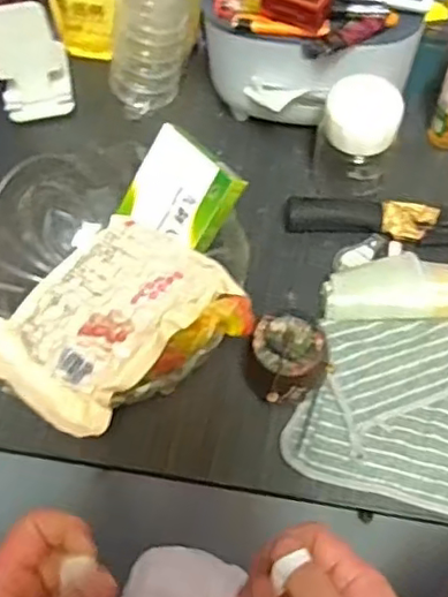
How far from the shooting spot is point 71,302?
0.522 metres

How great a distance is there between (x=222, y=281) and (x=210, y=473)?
0.546 feet

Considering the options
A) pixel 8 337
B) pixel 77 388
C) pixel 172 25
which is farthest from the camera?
pixel 172 25

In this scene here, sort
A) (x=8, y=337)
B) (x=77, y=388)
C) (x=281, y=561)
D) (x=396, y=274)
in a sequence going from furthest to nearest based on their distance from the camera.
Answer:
(x=396, y=274)
(x=8, y=337)
(x=77, y=388)
(x=281, y=561)

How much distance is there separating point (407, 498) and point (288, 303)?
20.2 cm

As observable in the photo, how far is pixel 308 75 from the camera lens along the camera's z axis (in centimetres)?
63.2

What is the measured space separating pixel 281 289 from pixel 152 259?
0.515 ft

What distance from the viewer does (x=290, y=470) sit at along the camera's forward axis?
1.784 ft

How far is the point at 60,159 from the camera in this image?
0.614 m

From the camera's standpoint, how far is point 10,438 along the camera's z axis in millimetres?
577

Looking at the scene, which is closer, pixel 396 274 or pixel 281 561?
pixel 281 561

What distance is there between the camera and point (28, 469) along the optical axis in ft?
3.386

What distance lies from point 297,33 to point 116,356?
32.4 centimetres

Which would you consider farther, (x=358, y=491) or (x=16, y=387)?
(x=358, y=491)

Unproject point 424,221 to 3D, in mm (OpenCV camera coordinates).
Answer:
(195, -73, 652)

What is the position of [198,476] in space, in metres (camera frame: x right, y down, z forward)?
(-0.020, 0.149, 0.558)

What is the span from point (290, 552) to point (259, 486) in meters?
0.183

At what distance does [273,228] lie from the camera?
26.48 inches

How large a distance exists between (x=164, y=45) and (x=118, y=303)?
0.322 meters

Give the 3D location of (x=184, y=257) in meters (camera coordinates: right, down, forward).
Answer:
(-0.028, -0.029, 0.521)

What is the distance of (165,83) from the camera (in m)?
0.735

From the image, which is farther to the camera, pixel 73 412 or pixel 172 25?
pixel 172 25

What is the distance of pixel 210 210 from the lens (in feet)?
1.792
